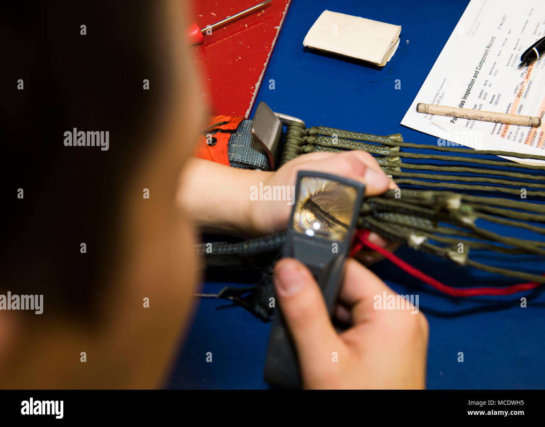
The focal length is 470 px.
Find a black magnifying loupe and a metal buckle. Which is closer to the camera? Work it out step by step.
Black magnifying loupe: at (317, 252), depth ≈ 25.5 cm
Metal buckle: at (270, 130), depth ≈ 35.5 cm
Depths: 25.5 < 35.5
Answer: black magnifying loupe
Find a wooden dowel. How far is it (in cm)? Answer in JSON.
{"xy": [478, 114], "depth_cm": 38.0}
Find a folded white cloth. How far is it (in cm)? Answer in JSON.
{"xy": [354, 37], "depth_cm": 42.5}
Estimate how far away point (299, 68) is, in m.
0.433
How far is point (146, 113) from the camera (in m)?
0.191
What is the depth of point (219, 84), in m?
0.432
